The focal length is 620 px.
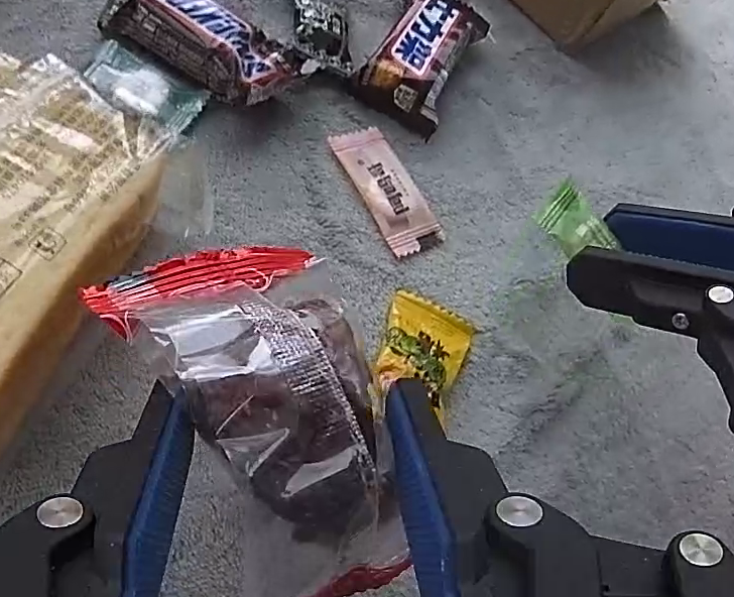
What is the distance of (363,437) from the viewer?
109 mm

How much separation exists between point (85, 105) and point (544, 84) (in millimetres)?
206

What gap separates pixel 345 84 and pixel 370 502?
0.160 meters

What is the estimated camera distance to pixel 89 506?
76 mm

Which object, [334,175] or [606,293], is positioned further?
[334,175]

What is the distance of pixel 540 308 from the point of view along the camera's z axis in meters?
0.211

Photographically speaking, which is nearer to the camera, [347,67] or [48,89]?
[48,89]

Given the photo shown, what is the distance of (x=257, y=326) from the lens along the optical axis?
0.108 m

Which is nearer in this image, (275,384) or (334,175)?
(275,384)

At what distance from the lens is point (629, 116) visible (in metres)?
0.283

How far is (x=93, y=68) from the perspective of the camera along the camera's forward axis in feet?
0.604

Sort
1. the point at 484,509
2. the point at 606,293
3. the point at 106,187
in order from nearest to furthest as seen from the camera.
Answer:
the point at 484,509
the point at 106,187
the point at 606,293

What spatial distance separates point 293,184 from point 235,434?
111mm

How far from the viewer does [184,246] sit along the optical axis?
174 millimetres

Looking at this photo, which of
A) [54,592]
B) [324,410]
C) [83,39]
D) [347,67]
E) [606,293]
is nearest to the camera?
[54,592]

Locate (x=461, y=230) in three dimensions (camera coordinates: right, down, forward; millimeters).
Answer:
(33, -23, 213)

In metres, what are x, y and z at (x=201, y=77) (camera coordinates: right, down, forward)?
(-0.054, -0.073, 0.191)

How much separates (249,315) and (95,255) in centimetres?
5.2

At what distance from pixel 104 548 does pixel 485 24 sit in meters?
0.248

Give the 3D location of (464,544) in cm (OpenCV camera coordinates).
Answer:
(1.4, 3.3, 7.8)

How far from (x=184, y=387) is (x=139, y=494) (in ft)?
0.076

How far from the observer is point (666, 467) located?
0.670 feet

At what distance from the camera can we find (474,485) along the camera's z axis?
0.298 ft
